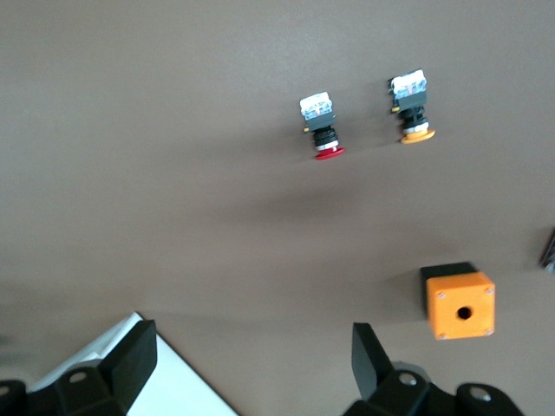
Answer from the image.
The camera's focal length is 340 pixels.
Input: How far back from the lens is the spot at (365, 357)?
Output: Approximately 0.125 m.
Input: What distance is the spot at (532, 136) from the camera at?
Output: Approximately 0.417 m.
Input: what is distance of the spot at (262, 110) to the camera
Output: Approximately 0.428 m.
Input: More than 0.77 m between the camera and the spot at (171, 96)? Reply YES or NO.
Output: NO.
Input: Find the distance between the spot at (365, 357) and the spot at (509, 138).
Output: Approximately 0.417 m.
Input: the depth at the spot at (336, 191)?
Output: Approximately 0.458 m.
